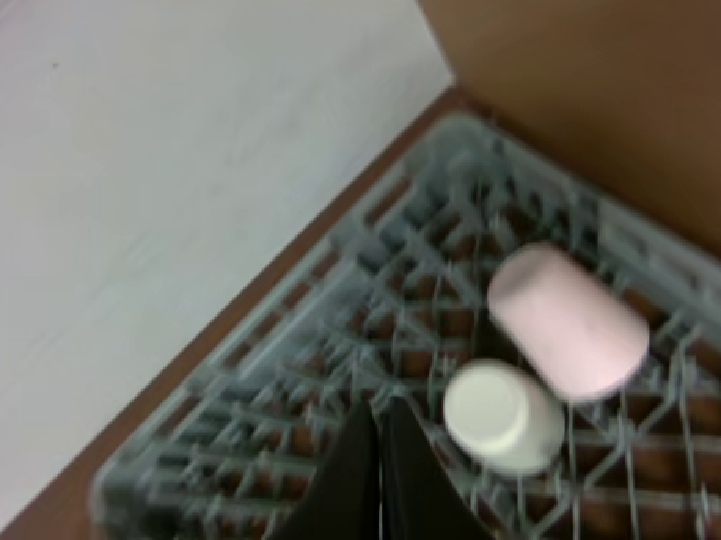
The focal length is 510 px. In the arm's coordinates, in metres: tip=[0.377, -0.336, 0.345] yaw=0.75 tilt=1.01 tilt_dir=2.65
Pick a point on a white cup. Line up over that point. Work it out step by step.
White cup: at (505, 419)
Where the gripper would land: (590, 509)
Offset right in the picture ≈ -0.033 m
Offset up in the picture ≈ 0.050 m
Picture right, in the arm's axes = (cos(yaw), sin(yaw)) = (cos(0.75), sin(0.75)) = (0.732, 0.682)
Picture up, in the arm's axes = (-sin(yaw), cos(yaw)) = (-0.682, 0.732)
Move = offset right × picture right + offset up × picture up = -0.033 × (0.732, 0.682) + 0.050 × (-0.682, 0.732) = (-0.058, 0.014) m
New position = tip + move = (0.377, -0.336) + (-0.058, 0.014) = (0.319, -0.322) m
Distance to move = √((-0.058)² + 0.014²) = 0.060 m
Lined up before the move (within 0.02 m)? 0.060 ≥ 0.02, so no
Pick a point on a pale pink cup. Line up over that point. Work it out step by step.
Pale pink cup: at (578, 333)
Where the gripper would land: (590, 509)
Offset right in the picture ≈ 0.024 m, ignoring height (the point only appears left of the landing spot because of the viewpoint)
Offset up in the picture ≈ 0.093 m
Picture right, in the arm's axes = (cos(yaw), sin(yaw)) = (cos(0.75), sin(0.75)) = (0.732, 0.682)
Picture up, in the arm's axes = (-sin(yaw), cos(yaw)) = (-0.682, 0.732)
Move = offset right × picture right + offset up × picture up = 0.024 × (0.732, 0.682) + 0.093 × (-0.682, 0.732) = (-0.046, 0.084) m
New position = tip + move = (0.377, -0.336) + (-0.046, 0.084) = (0.331, -0.252) m
Distance to move = √((-0.046)² + 0.084²) = 0.096 m
Lined up before the move (within 0.02 m)? 0.096 ≥ 0.02, so no
